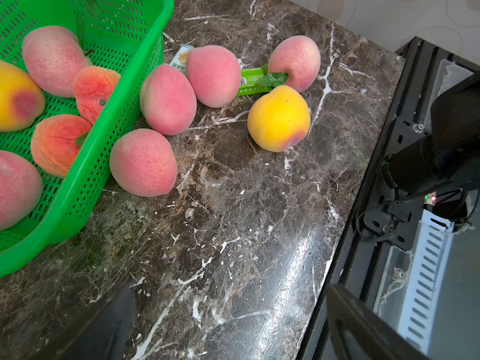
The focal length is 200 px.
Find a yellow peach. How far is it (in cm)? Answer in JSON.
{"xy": [278, 118], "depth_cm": 24.8}
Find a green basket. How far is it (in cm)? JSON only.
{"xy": [110, 36], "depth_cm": 34.6}
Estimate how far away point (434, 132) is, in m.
0.222
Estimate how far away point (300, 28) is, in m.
0.404
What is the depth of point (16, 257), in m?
0.155
